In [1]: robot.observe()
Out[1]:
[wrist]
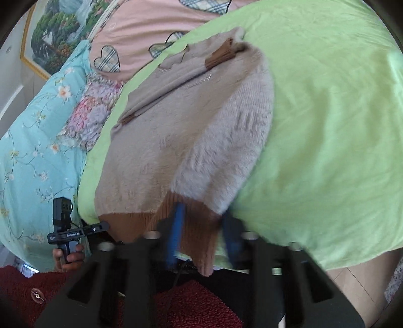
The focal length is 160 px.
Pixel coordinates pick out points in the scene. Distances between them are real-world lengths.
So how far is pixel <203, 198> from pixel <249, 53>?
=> About 234 mm apart.
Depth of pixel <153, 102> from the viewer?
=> It's 354 mm away.
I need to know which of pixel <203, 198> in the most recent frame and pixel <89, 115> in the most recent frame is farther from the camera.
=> That's pixel <89, 115> in the most recent frame.
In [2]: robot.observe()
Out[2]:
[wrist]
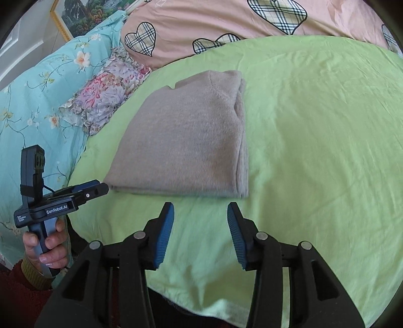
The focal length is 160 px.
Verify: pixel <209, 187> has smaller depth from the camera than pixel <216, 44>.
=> Yes.
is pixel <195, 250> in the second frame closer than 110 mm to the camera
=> No.
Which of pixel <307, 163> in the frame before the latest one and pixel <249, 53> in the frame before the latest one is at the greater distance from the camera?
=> Pixel <249, 53> in the frame before the latest one is further.
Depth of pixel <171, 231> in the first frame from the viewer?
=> Its depth is about 83 mm.
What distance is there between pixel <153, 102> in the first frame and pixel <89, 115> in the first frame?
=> It's about 534 mm.
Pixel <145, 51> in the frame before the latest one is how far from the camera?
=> Its depth is about 553 mm.
